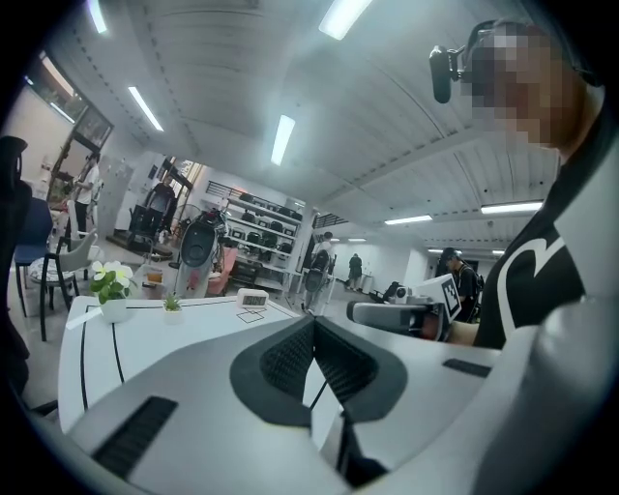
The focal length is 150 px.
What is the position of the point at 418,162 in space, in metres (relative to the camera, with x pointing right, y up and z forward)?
(1.469, 1.169, 1.612)

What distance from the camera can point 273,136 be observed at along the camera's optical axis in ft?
7.078

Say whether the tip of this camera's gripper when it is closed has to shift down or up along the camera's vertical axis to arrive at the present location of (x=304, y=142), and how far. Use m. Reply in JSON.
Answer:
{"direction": "up", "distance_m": 1.830}

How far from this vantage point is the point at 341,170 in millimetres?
2724

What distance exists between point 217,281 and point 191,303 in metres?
1.588

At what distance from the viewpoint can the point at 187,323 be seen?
1.075ft

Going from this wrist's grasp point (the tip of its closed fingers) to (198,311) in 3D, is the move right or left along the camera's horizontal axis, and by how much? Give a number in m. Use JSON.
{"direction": "left", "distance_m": 0.404}

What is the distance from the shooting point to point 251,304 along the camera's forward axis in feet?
1.960

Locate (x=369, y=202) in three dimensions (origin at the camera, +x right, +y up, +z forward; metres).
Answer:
(1.458, 1.127, 3.504)

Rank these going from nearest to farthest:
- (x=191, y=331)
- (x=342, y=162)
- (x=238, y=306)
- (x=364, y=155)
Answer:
(x=191, y=331) < (x=238, y=306) < (x=364, y=155) < (x=342, y=162)

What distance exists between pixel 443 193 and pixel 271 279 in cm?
445.0

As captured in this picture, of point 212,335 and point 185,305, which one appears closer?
point 212,335

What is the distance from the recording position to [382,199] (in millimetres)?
3178

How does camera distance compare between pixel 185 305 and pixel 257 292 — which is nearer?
pixel 185 305

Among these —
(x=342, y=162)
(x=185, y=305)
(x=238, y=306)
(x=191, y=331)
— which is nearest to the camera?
(x=191, y=331)

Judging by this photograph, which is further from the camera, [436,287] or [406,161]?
[406,161]

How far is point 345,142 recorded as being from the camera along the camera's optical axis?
1.969 metres

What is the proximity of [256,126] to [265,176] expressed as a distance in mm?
1749

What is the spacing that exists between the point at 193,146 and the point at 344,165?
11.760ft

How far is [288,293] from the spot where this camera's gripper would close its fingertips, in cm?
388.5

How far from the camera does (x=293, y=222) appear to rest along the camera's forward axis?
3.771 m

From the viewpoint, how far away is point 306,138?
6.840 feet

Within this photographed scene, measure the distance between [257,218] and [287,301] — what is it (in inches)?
83.01

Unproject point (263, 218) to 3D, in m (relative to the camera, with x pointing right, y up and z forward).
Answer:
(-1.223, 0.695, 3.521)

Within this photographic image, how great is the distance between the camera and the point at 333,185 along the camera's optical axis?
11.067 ft

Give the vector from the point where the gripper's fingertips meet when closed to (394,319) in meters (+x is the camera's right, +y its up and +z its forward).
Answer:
(0.090, -0.034, 0.043)

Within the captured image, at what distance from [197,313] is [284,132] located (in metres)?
2.092
